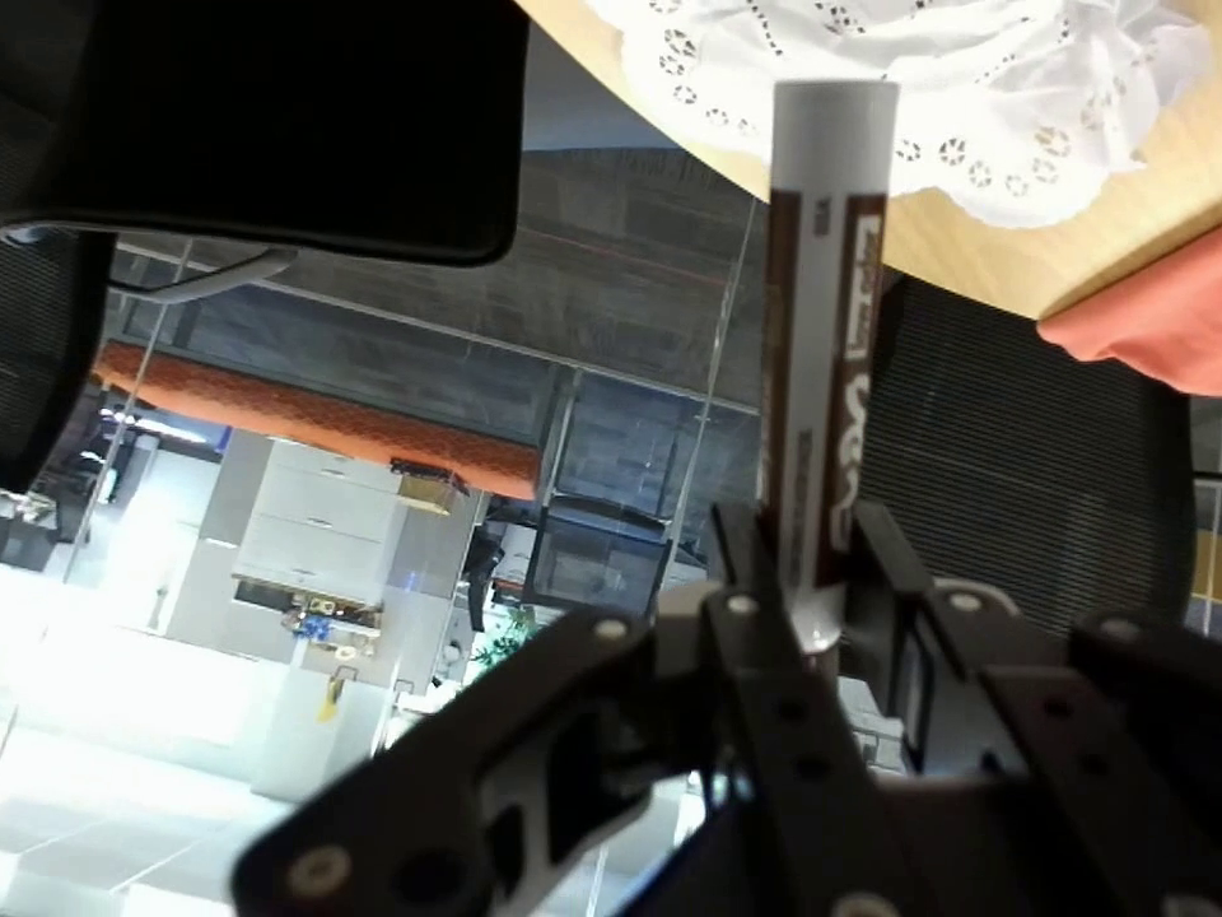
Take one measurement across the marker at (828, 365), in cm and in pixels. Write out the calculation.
Physical span ≈ 1.6 cm
Opposite edges: (763, 362), (871, 368)
Span in the image = √((871 − 763)² + (368 − 362)²) = 108 px
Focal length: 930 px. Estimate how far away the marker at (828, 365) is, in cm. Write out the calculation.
Depth = focal length × physical span / span in the image = 930 × 1.6 / 108 = 13.8 cm
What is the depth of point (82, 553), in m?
5.42
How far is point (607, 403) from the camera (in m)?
4.42
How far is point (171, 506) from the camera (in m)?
5.47
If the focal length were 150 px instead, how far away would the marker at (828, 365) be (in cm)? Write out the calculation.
Depth = focal length × physical span / span in the image = 150 × 1.6 / 108 = 2.2 cm
